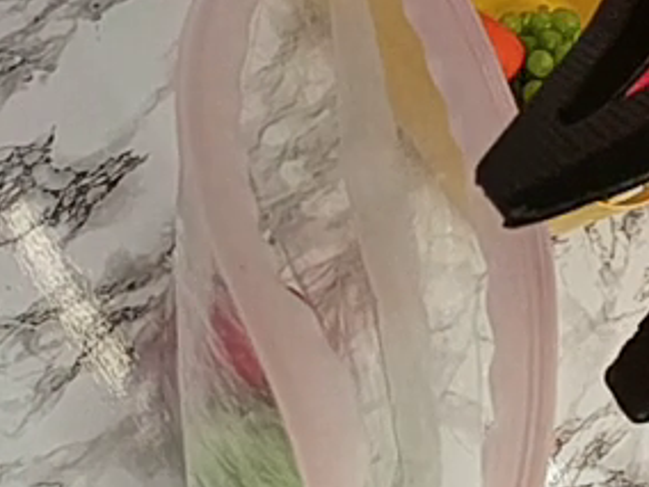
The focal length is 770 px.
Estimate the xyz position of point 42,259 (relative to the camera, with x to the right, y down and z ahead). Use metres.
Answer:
(-0.157, 0.010, 0.410)

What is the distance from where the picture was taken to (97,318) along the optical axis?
0.410 m

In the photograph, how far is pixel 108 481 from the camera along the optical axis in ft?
1.269

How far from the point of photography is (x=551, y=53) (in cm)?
48.6

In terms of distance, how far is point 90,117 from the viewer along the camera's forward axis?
1.445 ft

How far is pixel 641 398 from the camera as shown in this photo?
0.134 meters

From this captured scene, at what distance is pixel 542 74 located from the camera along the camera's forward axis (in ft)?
1.591

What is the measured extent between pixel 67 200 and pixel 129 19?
127 mm

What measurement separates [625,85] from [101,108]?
38.1 cm

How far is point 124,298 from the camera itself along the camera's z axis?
0.417 meters

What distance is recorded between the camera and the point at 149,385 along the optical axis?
1.337 ft

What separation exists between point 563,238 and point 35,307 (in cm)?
33.6

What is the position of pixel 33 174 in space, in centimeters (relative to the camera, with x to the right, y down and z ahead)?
(-16.8, -3.8, 42.2)

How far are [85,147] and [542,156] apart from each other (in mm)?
374

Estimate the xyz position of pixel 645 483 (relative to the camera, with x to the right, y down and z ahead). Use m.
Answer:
(0.212, 0.162, 0.468)

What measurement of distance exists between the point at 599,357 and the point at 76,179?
348 millimetres

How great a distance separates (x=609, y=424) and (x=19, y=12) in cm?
46.2

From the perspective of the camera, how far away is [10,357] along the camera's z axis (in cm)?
39.1
